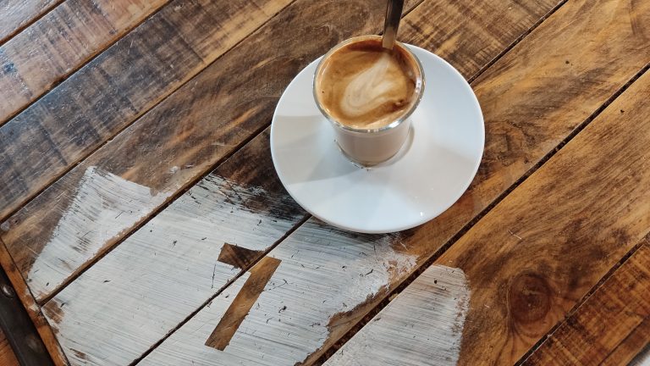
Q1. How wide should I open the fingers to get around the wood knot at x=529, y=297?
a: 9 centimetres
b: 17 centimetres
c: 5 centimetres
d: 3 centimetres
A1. d

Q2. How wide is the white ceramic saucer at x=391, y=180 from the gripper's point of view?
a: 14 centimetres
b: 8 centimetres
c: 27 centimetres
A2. a

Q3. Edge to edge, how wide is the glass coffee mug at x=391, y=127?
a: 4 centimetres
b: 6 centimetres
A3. b

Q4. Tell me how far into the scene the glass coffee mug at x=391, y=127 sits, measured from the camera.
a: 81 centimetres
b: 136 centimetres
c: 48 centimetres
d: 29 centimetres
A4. c

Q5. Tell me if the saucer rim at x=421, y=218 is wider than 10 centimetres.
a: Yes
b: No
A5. a

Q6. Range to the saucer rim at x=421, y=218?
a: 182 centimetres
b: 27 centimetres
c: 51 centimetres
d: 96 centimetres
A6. c

